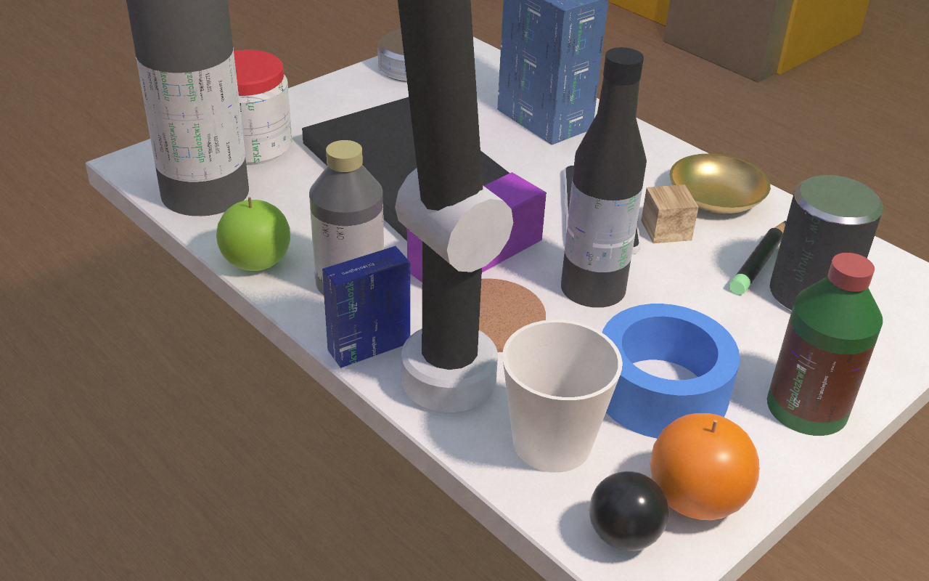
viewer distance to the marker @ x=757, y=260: 99 cm
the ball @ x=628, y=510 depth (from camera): 71 cm
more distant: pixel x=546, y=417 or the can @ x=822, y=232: the can @ x=822, y=232
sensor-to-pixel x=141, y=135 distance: 239 cm
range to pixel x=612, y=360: 78 cm
